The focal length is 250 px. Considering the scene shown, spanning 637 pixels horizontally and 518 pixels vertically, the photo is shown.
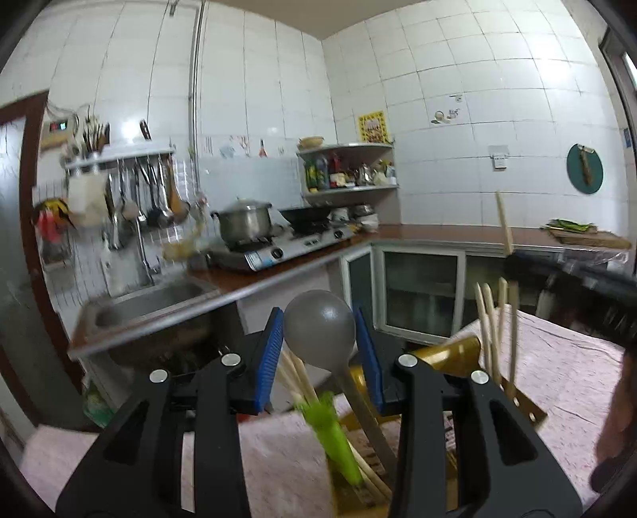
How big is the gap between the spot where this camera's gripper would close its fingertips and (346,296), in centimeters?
116.1

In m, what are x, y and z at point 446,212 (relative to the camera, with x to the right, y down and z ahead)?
(0.945, -0.304, 1.625)

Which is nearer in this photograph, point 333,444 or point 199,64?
point 333,444

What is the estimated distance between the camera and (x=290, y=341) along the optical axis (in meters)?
0.117

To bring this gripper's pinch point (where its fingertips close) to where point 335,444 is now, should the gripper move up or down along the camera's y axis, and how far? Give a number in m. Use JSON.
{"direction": "down", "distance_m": 0.071}

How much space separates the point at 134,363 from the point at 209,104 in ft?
4.591

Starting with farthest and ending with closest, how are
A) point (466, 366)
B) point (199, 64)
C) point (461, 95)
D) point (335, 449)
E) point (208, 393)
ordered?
point (461, 95)
point (199, 64)
point (466, 366)
point (335, 449)
point (208, 393)

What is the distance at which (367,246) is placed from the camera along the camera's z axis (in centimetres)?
140.8

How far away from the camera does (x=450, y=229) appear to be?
146.6 centimetres

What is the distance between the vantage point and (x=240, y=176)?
1.411 meters

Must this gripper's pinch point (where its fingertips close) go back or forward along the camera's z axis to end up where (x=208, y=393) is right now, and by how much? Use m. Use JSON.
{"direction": "back", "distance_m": 0.070}

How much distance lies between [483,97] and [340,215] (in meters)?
1.453

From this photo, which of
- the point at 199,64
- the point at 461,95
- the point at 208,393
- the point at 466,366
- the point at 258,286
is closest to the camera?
the point at 208,393

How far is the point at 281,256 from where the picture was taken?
101.7 cm

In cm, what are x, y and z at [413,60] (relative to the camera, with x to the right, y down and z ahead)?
(75.3, -153.5, 139.5)

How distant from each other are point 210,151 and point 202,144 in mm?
68

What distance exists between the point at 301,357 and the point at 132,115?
1.433 meters

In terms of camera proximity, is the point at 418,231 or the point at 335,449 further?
the point at 418,231

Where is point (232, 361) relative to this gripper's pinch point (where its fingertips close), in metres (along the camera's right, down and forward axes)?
(-0.030, 0.003, -0.054)

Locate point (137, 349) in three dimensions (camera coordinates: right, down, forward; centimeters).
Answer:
(-58.9, 31.1, 60.0)

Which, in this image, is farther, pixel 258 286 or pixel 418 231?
pixel 418 231

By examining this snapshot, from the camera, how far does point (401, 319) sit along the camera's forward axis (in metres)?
1.465

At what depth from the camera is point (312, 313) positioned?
11.8 centimetres

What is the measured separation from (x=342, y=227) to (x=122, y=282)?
119.7cm

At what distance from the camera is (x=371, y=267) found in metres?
1.458

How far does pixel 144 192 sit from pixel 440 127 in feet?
6.250

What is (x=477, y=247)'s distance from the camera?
1034mm
